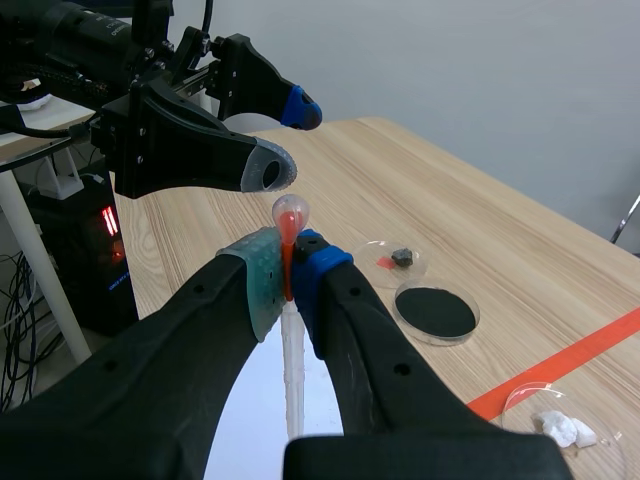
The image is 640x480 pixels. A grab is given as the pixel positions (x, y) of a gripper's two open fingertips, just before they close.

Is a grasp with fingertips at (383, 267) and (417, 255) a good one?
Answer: Yes

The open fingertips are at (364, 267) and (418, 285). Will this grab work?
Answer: No

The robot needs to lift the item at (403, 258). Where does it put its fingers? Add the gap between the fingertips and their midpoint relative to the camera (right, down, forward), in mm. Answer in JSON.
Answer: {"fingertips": [[382, 257], [420, 265]], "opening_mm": 46, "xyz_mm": [92, 30, 482]}

